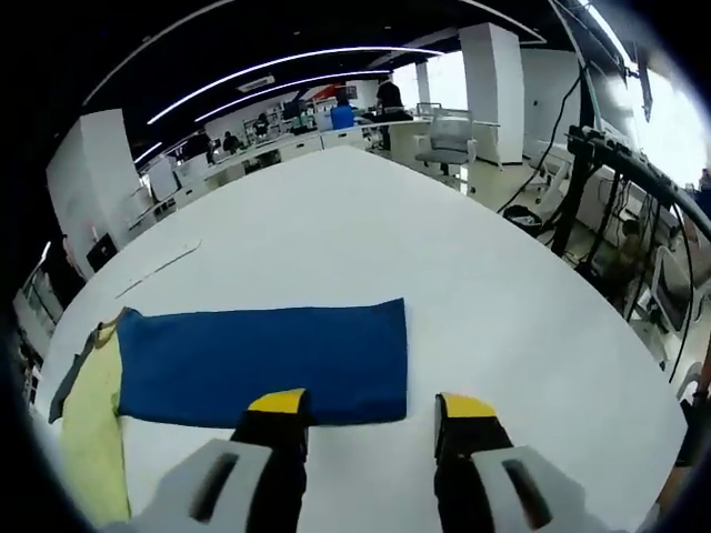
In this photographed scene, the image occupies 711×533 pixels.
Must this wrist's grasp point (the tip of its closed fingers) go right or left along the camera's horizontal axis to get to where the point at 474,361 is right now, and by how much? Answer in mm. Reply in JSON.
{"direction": "right", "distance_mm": 62}

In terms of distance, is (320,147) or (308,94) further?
(308,94)

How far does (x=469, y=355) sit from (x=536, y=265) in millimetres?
137

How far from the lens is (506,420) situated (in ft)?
0.355

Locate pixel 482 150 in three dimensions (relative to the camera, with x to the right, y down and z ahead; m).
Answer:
(1.790, -2.118, 2.922)

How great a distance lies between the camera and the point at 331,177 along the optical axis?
51.7 centimetres

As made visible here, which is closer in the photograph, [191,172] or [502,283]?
[502,283]

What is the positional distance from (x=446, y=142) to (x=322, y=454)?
2.600 metres

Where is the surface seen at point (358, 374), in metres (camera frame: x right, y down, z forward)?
(-0.007, 0.060, 0.149)

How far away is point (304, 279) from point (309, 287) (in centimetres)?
1.5

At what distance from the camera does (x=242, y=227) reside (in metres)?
0.387

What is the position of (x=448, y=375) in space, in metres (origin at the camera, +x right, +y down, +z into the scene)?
(0.053, 0.060, 0.141)

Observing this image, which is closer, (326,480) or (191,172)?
(326,480)

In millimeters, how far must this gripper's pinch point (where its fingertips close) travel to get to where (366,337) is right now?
49

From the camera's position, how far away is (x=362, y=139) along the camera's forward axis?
194.6 centimetres

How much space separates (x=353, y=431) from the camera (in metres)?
0.123

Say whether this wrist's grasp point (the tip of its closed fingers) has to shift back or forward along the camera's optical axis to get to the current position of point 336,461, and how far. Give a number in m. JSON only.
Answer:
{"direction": "back", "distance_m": 0.019}

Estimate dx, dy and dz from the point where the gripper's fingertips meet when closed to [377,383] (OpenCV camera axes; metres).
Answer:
(-0.006, 0.008, 0.015)

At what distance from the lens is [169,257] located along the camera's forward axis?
0.381 meters

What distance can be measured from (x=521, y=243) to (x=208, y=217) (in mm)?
689

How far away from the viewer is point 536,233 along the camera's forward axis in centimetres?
120.9

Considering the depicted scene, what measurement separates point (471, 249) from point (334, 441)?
22.1 centimetres

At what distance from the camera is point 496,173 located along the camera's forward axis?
267.5 cm

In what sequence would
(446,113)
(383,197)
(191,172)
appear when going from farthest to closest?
1. (446,113)
2. (191,172)
3. (383,197)

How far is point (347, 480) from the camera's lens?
9.9cm

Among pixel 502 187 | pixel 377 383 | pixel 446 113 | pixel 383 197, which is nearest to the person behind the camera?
pixel 377 383

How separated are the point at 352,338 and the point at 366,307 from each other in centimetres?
3.2
